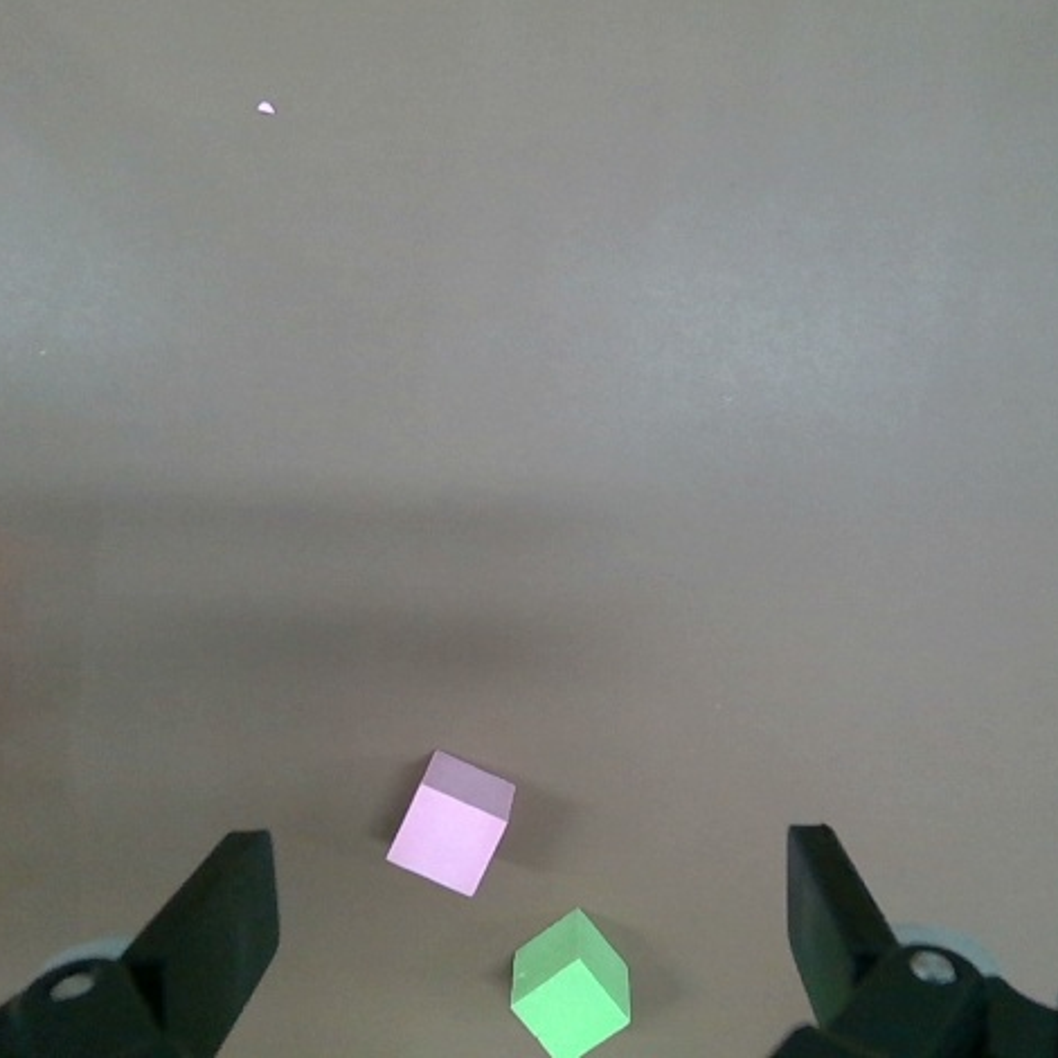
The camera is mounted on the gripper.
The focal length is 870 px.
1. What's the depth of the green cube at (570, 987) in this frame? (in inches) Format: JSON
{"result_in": 23.1}
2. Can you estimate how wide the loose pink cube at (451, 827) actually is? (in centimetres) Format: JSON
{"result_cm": 6.4}
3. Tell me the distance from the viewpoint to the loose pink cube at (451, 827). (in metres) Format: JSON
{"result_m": 0.571}
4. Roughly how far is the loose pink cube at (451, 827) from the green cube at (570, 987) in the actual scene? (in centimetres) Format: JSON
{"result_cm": 14.0}
